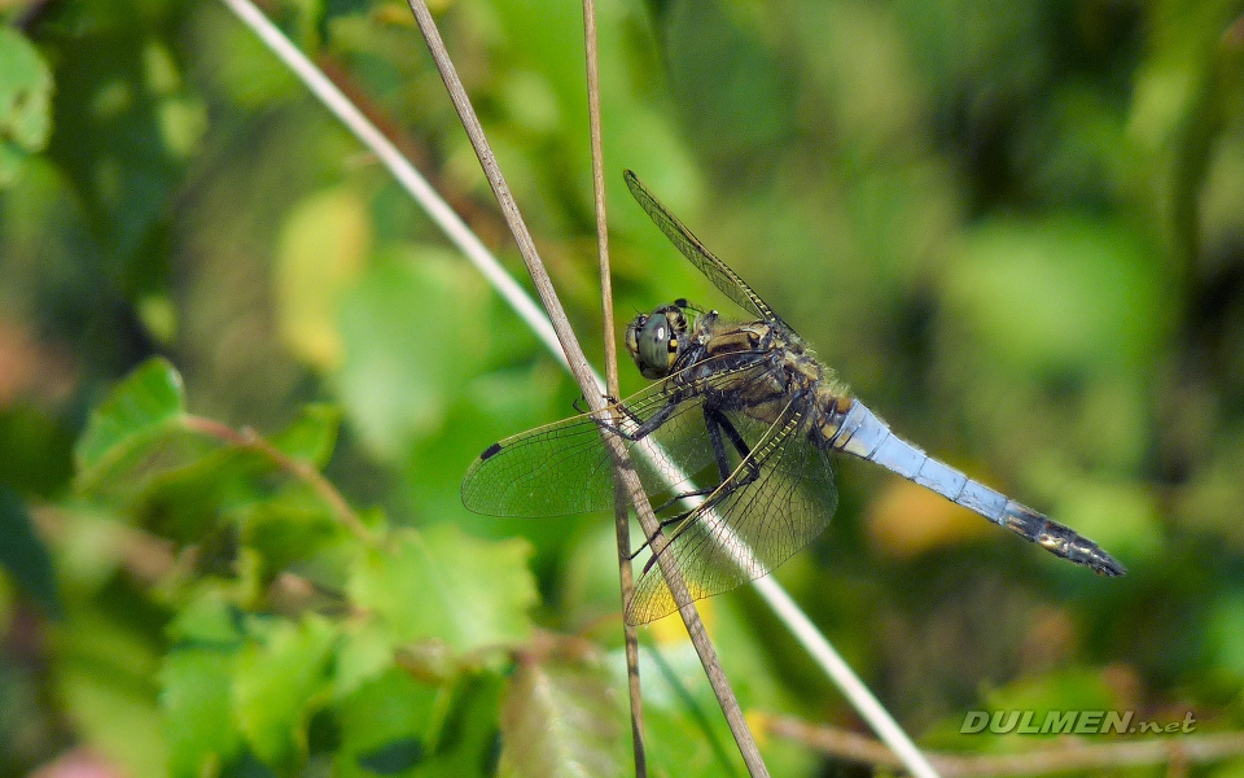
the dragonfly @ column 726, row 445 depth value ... 104 mm
